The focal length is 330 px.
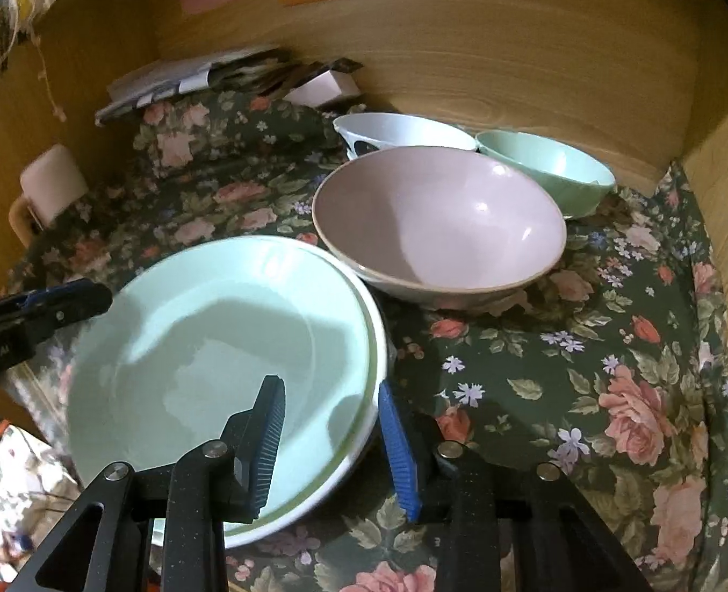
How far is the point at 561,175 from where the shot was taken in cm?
30.4

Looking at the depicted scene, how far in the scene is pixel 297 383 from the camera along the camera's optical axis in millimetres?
157

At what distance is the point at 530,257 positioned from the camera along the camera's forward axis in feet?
0.604

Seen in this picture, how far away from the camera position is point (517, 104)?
1.039 feet

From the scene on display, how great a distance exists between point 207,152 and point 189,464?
38.4 cm

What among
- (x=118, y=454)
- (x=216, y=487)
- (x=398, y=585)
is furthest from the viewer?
(x=118, y=454)

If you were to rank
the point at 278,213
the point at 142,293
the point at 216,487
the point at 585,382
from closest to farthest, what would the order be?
the point at 216,487, the point at 585,382, the point at 142,293, the point at 278,213

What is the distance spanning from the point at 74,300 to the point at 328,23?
409 millimetres

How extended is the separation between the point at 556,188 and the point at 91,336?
0.354 meters

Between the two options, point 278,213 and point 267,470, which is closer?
point 267,470

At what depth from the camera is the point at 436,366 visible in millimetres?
174

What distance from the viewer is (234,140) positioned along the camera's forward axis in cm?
33.5

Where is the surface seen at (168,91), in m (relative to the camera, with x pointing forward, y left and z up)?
(0.278, 0.214, 0.239)

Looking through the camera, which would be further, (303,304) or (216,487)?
(303,304)

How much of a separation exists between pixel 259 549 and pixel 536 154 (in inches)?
16.46

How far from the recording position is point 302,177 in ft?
1.110

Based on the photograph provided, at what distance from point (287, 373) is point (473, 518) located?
123 millimetres

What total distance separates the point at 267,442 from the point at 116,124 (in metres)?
0.548

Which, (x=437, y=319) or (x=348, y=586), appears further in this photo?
(x=437, y=319)

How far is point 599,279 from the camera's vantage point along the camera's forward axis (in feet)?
0.707

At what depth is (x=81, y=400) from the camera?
0.131 m

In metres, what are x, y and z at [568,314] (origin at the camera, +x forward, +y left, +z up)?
(0.196, -0.140, -0.011)

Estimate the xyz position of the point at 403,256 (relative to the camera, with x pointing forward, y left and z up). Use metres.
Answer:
(0.235, -0.028, 0.028)
